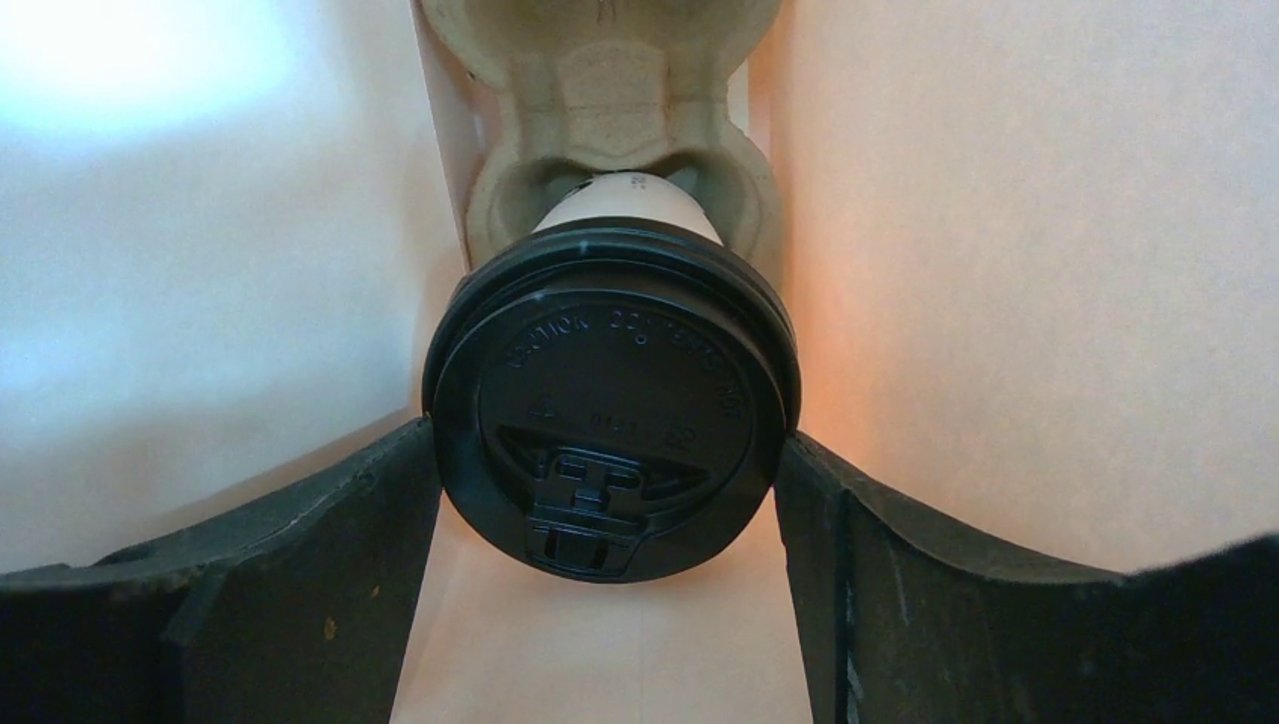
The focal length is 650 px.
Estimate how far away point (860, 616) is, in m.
0.090
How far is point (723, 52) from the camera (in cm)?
21.3
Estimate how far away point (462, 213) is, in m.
0.231
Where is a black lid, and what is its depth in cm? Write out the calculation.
Pixel: (610, 383)
Edges: (538, 566), (679, 227)
Span in the image = √((679 − 538)² + (566 − 227)²) = 367 px
True span ≈ 8.0 cm
Distance = focal length × true span / span in the image = 650 × 8.0 / 367 = 14.2 cm
